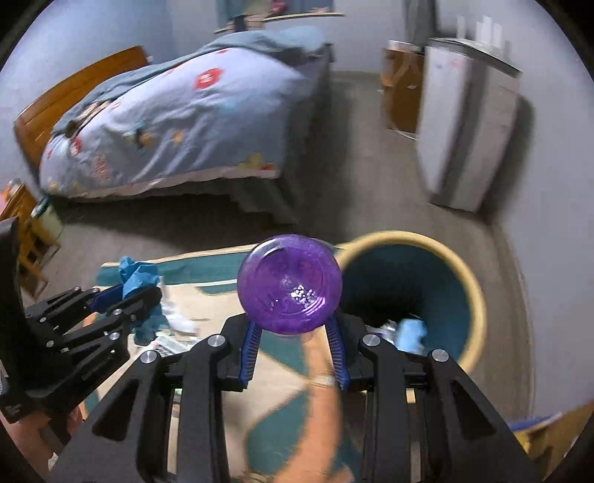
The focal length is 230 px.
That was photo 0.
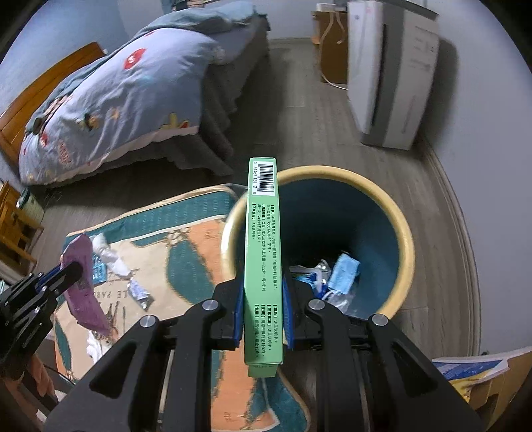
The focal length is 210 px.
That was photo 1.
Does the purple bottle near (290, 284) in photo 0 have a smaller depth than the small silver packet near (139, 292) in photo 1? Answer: yes
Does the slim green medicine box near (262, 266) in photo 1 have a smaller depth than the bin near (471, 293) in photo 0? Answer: yes
